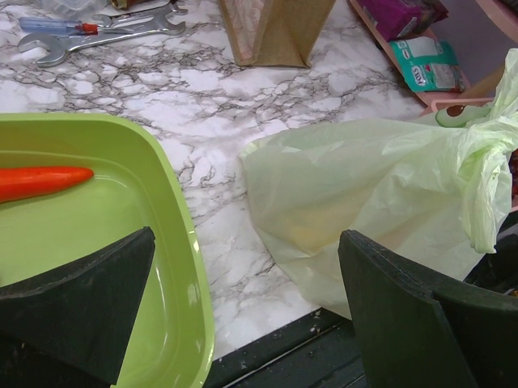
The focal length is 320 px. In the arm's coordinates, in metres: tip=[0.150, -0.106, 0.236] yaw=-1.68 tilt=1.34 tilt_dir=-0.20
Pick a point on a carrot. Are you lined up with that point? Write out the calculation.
Carrot: pixel (26, 182)
Where the gripper would land, going straight down: (192, 291)
Error right in the image ~ -0.165 m
Error up in the image ~ 0.101 m
Image right, in the arm's axes = (cos(yaw), sin(yaw)) = (cos(-1.68), sin(-1.68)) = (-0.109, -0.994)
Image up, in the arm's axes = (-sin(yaw), cos(yaw)) = (0.994, -0.109)
Move = error right * image right + error up * image up = -0.165 * (-0.109, -0.994) + 0.101 * (0.994, -0.109) = (0.118, 0.153) m
New position = tip + move = (0.150, -0.106) + (0.118, 0.153) = (0.268, 0.047) m
Length of the move = sqrt(0.118**2 + 0.153**2) = 0.193 m
Lined up (within 0.02 m)? 0.193 >= 0.02, so no
